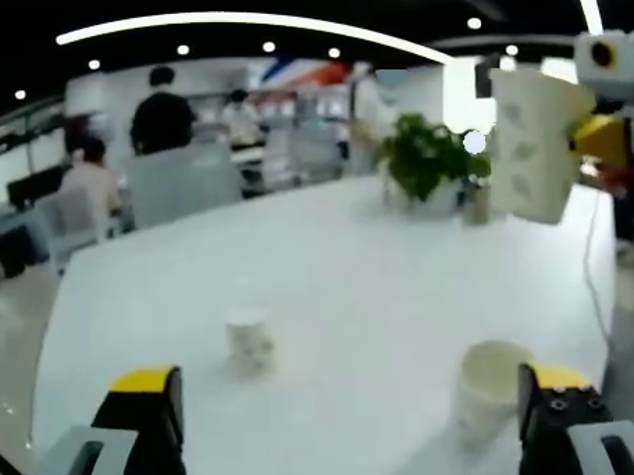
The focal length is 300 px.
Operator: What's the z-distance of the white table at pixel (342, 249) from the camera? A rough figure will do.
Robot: 68 cm.
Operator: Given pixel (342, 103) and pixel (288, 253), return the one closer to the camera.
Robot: Pixel (288, 253).
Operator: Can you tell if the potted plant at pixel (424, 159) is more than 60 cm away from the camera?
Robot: Yes.
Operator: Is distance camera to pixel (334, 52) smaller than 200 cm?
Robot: No.
